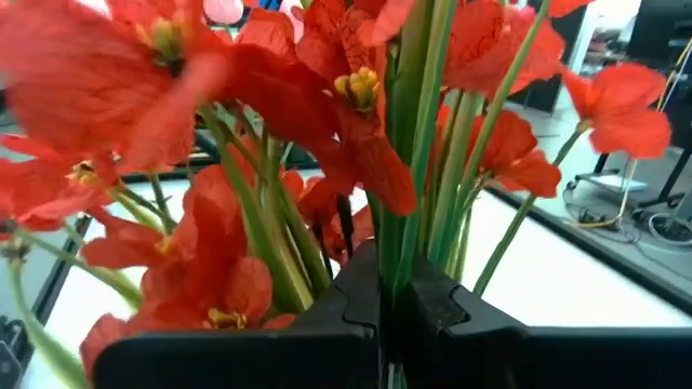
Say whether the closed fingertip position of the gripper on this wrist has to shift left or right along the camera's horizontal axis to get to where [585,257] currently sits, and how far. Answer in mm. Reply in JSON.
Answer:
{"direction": "right", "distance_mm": 373}

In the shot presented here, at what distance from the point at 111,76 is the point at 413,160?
8.2 cm

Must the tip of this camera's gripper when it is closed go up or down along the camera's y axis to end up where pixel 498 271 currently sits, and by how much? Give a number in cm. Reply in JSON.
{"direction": "down", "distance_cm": 9.3}

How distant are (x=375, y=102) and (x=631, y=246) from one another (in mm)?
3274

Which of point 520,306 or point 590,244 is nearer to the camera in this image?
point 520,306

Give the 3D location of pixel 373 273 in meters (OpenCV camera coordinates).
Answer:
(0.005, 0.018, 0.080)

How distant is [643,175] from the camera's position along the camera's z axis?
140.02 inches

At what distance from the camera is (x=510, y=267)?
0.53 meters

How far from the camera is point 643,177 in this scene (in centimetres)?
352.9

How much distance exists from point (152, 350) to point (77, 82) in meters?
0.09

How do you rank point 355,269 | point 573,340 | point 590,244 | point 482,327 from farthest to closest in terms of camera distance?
point 590,244, point 355,269, point 482,327, point 573,340

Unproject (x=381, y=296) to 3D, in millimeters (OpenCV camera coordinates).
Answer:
(6, 21, 73)

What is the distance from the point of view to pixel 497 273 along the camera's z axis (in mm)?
511

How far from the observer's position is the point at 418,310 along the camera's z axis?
6.9cm

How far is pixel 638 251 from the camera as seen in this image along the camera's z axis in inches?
100.03

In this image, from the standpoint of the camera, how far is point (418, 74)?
8.6 cm

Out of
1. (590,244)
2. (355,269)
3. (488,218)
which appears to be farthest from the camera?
(488,218)

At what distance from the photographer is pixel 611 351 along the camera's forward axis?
1.36 inches

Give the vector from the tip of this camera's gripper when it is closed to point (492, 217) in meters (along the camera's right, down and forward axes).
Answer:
(0.260, 0.023, 0.567)

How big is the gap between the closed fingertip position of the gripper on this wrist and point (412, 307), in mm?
36

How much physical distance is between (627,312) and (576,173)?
3.90 meters

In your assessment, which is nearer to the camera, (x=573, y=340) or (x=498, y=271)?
(x=573, y=340)

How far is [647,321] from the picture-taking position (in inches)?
17.43

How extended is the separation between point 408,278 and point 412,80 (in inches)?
1.89

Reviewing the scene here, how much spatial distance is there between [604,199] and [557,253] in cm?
340.4

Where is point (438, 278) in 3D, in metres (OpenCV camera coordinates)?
(0.019, 0.018, 0.078)

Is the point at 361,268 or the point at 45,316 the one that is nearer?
the point at 361,268
